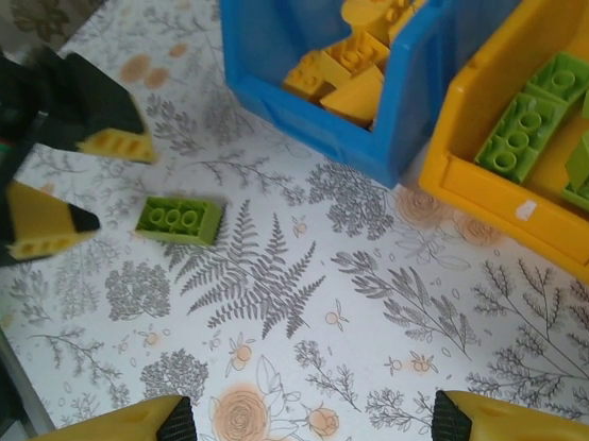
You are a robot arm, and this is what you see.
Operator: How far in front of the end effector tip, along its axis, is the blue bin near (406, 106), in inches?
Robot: 6.8in along the approach axis.
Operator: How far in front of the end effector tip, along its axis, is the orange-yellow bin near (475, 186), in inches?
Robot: 6.5in along the approach axis.
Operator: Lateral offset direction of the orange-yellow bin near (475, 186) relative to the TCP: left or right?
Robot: My answer: right.
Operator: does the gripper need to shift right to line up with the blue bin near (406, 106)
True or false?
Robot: True.
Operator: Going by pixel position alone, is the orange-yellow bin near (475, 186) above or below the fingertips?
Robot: In the photo, the orange-yellow bin near (475, 186) is above the fingertips.
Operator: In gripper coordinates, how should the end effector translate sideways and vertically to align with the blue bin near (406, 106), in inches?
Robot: Move the gripper 2.1in right and 1.9in up.
